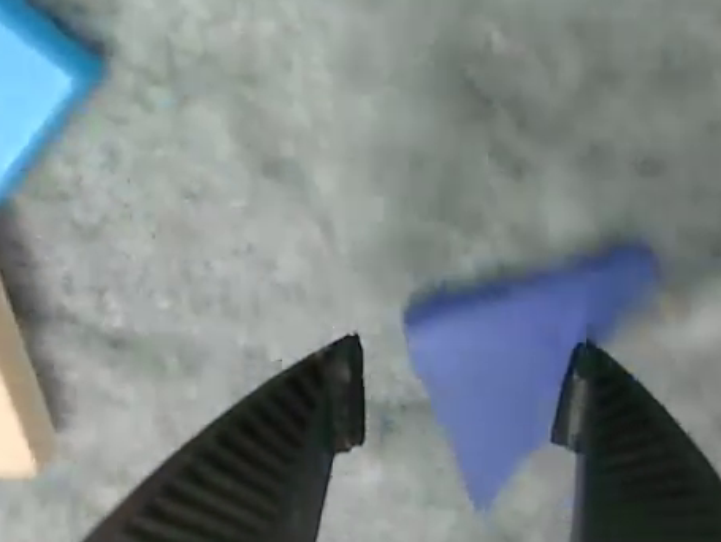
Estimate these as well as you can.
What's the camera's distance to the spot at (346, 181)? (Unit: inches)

4.9 inches

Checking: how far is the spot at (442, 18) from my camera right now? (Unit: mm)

109 millimetres

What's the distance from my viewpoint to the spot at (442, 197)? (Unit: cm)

12.4 centimetres

